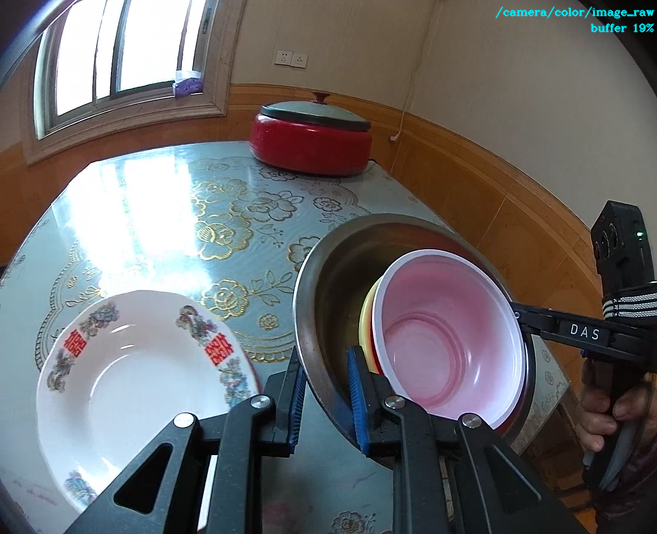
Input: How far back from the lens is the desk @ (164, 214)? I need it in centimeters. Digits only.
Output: 35.4
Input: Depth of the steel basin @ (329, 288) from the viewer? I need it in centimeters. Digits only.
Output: 14.4
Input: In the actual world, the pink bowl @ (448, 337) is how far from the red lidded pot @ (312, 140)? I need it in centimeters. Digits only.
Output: 50.1
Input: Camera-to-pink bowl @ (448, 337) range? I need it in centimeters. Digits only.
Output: 17.0
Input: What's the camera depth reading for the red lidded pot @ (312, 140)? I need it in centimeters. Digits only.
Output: 49.3
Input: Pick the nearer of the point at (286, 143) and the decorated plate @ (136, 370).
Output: decorated plate @ (136, 370)
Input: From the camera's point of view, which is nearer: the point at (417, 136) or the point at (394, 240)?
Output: point at (394, 240)
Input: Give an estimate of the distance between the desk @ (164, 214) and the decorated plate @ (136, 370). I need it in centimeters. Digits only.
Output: 29.6
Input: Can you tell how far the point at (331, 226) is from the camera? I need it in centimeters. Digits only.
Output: 41.4
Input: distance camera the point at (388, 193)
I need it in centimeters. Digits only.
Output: 57.9
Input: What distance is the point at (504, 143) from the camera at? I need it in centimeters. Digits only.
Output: 82.6
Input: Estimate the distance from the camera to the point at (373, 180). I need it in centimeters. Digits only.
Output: 62.2
